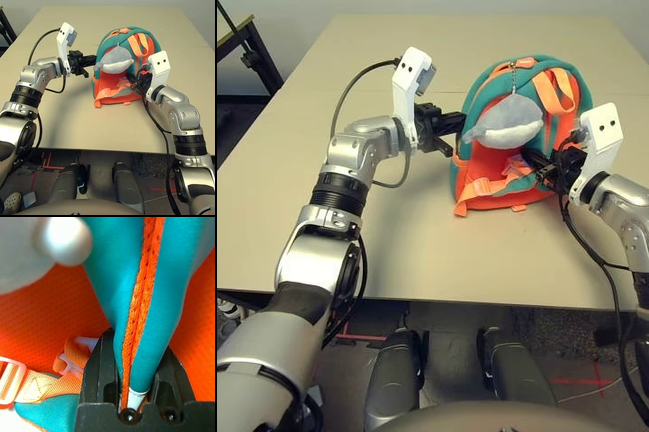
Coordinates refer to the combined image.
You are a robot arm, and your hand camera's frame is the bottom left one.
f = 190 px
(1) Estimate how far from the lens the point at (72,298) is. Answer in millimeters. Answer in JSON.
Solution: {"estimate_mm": 120}
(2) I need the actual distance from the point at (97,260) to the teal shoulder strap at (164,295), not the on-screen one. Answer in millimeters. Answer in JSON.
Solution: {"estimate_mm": 34}
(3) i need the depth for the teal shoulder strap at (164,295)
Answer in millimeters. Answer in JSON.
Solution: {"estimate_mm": 69}
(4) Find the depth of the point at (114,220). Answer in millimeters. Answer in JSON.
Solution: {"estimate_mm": 72}
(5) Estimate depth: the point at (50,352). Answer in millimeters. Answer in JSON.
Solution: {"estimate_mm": 139}
